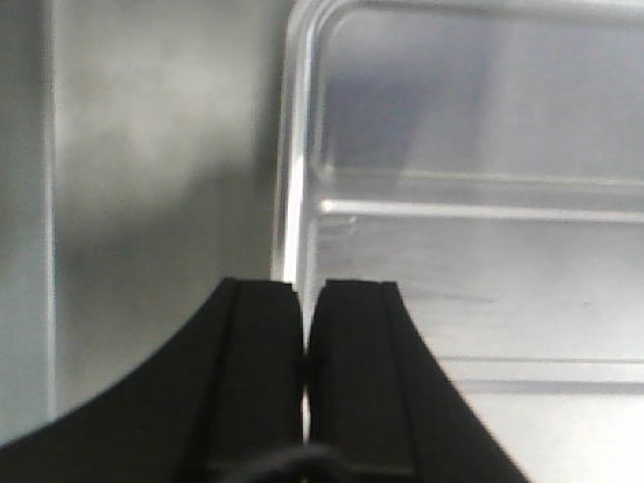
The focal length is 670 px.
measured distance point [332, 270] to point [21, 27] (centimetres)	8.7
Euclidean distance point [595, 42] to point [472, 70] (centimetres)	3.0
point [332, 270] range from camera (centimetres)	16.4
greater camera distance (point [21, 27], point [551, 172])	point [551, 172]
